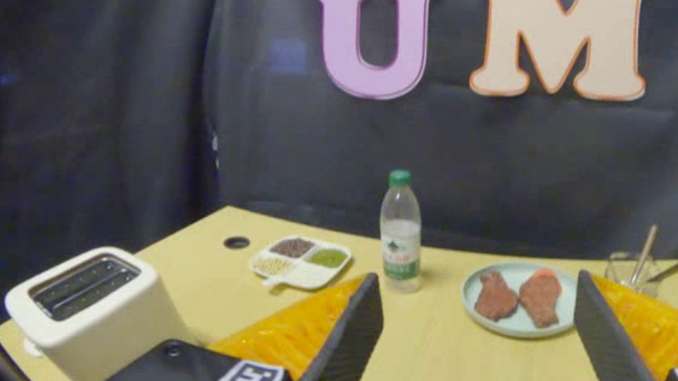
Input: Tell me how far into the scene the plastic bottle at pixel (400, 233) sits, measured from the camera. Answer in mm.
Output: 598 millimeters.
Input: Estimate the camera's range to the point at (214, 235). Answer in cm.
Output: 87.1 centimeters.
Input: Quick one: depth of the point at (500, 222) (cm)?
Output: 77.2 centimeters.
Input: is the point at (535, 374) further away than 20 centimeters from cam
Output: Yes.
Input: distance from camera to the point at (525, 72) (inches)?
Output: 24.7 inches.
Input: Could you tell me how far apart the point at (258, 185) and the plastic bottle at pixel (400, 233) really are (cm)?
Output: 55.7 centimeters.
